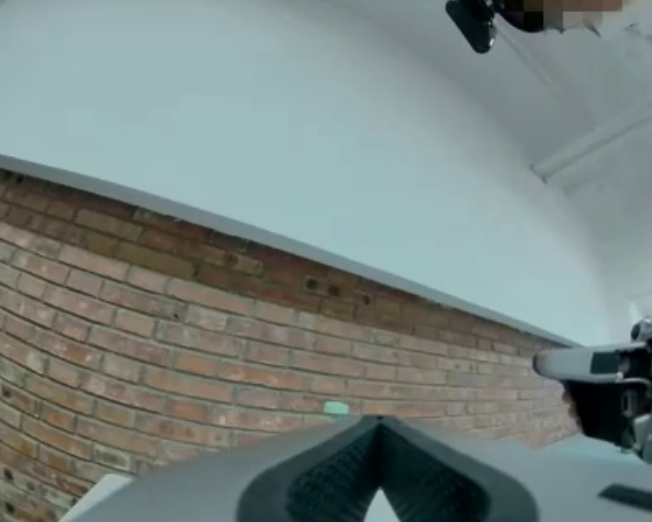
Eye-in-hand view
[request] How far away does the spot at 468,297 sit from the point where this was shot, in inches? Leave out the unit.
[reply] 31.1
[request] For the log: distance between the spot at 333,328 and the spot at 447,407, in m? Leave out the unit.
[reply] 0.549
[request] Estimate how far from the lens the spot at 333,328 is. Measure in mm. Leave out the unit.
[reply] 745
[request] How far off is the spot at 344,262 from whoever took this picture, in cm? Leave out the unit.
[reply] 71.2
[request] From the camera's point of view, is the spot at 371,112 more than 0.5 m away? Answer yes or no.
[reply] yes
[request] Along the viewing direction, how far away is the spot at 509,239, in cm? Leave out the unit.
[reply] 103.3
